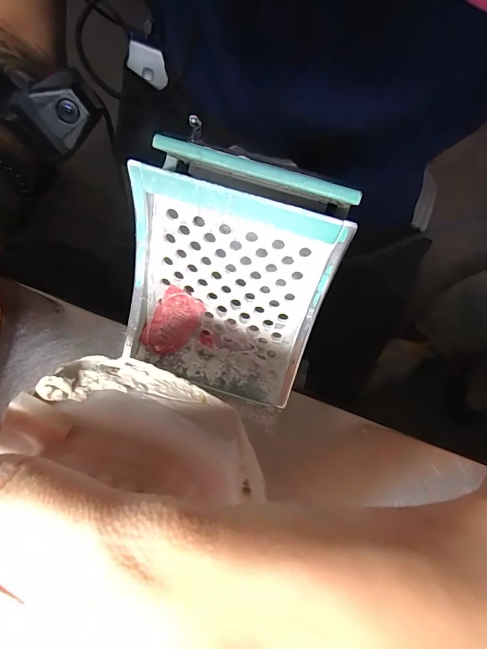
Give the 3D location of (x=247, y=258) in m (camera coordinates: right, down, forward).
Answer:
(0.001, -0.025, 0.145)

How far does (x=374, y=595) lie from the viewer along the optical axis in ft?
0.163

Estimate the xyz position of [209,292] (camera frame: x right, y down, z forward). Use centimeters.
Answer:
(-1.4, -1.3, 15.8)

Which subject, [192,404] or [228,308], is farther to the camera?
[228,308]

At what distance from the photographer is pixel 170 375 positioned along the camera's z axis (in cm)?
10.7

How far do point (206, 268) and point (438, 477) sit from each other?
0.134 meters

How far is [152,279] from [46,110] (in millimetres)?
120

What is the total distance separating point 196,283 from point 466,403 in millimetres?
1062

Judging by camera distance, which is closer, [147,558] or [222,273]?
[147,558]

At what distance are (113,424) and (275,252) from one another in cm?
8.1

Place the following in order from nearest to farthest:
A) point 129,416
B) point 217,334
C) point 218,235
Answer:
point 129,416
point 218,235
point 217,334

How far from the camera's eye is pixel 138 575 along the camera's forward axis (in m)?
0.056

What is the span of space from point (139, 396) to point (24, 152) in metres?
0.191

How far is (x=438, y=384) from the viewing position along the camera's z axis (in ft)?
3.591

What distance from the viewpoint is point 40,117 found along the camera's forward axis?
20.4cm

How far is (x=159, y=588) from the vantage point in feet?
0.178

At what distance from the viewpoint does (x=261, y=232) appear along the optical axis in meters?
0.138

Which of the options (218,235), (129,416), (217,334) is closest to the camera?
(129,416)

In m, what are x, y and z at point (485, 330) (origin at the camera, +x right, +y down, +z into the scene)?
(0.545, 0.014, 0.879)

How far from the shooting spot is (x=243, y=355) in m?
0.171

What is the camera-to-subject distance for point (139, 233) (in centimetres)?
14.5
